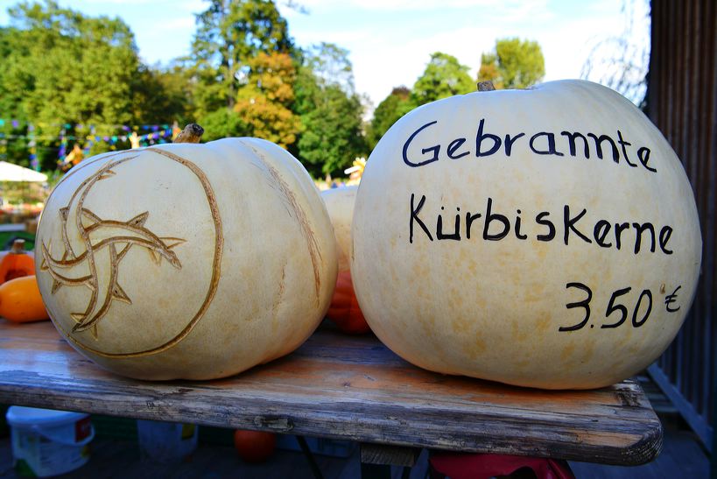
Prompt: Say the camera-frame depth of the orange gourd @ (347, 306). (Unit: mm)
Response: around 1094 mm

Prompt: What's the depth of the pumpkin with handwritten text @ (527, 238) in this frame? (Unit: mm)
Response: around 805 mm

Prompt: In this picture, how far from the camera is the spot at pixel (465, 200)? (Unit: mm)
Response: around 823 mm

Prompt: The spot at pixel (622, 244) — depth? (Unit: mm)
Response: around 809 mm

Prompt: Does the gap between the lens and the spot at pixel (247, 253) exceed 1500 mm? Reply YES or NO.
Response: NO

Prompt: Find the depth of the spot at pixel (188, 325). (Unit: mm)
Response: around 865 mm

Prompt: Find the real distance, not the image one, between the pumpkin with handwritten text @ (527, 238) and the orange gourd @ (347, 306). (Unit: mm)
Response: around 359 mm

